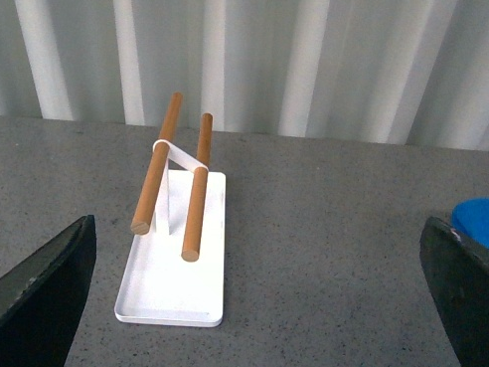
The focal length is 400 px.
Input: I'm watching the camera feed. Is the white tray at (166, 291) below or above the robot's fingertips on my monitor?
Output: below
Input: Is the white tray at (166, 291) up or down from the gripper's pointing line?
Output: down
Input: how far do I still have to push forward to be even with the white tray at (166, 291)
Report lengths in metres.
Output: 0.207
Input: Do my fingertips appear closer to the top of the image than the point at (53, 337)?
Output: yes
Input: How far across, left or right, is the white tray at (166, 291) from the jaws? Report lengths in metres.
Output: left 0.063
